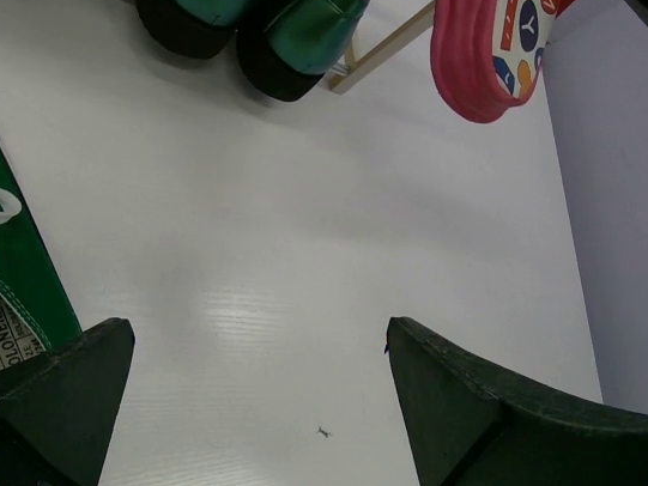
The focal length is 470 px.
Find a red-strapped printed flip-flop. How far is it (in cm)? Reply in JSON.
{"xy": [491, 24], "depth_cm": 23.9}
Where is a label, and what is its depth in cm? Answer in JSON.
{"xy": [14, 340], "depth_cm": 26.7}
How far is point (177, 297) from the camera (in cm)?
34.6
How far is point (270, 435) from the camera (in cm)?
36.6
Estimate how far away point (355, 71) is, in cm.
45.7
